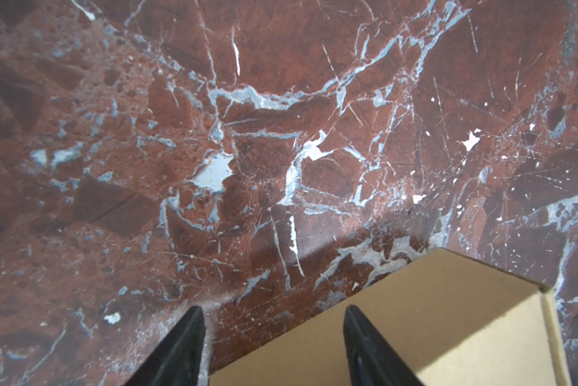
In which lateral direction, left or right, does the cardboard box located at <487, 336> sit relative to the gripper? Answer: right
